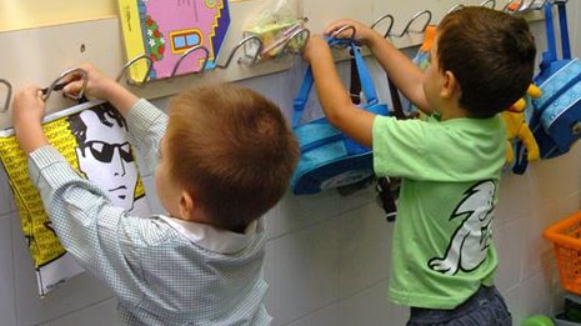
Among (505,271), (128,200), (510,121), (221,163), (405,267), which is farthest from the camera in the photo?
(505,271)

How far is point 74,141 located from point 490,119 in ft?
2.36

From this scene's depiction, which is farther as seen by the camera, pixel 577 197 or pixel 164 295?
pixel 577 197

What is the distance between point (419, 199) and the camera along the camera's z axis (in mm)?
1623

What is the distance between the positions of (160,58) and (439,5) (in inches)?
29.4

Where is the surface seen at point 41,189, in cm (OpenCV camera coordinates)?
(-33, 3, 124)

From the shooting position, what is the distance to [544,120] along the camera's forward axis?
2138 mm

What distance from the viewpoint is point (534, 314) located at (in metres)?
2.65

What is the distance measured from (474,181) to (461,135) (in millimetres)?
94

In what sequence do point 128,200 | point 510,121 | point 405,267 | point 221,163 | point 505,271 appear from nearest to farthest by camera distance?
point 221,163, point 128,200, point 405,267, point 510,121, point 505,271

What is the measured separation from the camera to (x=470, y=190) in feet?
5.30

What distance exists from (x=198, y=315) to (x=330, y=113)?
0.49 metres

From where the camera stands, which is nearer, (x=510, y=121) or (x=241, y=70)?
(x=241, y=70)

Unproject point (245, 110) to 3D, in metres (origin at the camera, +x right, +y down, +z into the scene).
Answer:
(-0.06, -0.07, 1.19)

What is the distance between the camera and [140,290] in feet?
4.04

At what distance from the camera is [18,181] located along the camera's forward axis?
1.31 m

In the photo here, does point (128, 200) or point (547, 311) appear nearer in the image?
point (128, 200)

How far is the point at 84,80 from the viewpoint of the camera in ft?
4.47

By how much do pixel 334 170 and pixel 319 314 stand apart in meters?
0.41

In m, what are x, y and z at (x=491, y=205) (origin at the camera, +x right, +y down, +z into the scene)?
(0.37, 0.08, 1.68)

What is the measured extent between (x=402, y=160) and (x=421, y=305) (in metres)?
0.29

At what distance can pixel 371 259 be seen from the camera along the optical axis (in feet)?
6.74

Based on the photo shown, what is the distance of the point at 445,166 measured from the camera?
1574 millimetres
